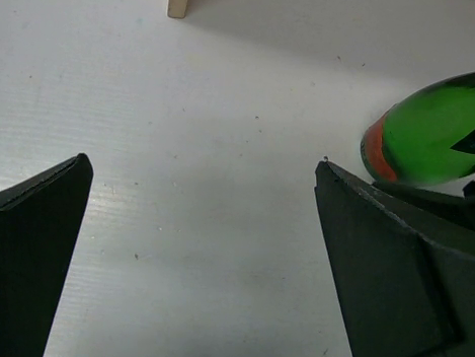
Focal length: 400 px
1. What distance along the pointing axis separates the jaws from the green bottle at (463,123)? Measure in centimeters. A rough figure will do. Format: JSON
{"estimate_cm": 7}
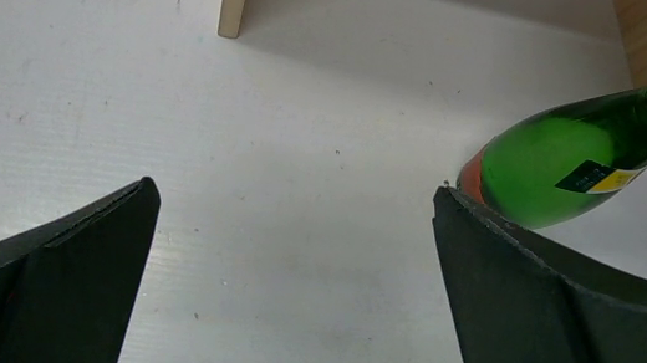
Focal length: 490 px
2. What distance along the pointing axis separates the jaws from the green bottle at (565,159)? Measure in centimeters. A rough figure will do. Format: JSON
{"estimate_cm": 8}
